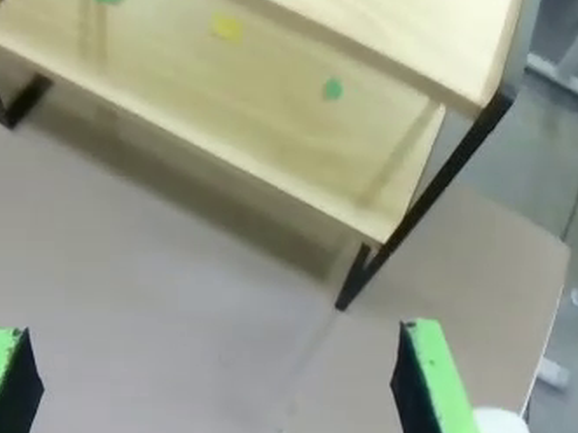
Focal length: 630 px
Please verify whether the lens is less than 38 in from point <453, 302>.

yes

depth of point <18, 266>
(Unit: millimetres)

576 mm

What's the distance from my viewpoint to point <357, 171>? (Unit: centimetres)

49.8 cm

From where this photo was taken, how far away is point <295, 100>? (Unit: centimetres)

51.6 cm

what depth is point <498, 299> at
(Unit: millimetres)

648 mm

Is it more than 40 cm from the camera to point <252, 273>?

yes

